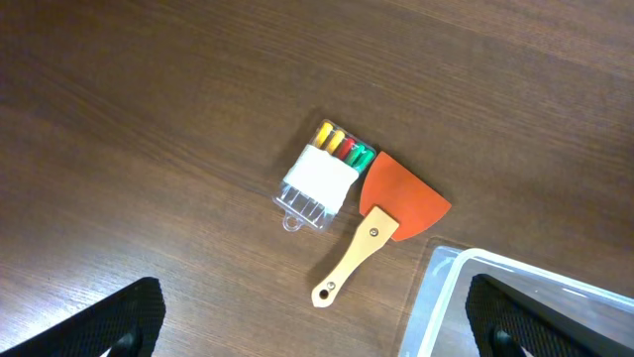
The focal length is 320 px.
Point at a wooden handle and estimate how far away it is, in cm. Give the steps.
Position in the image: (377, 227)
Opposite edges: (314, 306), (387, 215)
Span in the image = √((387 − 314)² + (306 − 215)²) = 117 px
Real span ≈ 12.9 cm
Depth = focal length × real span / span in the image = 320 × 12.9 / 117 = 35.3 cm
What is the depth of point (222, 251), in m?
0.38
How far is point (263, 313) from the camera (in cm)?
37.4
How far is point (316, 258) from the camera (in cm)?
37.4
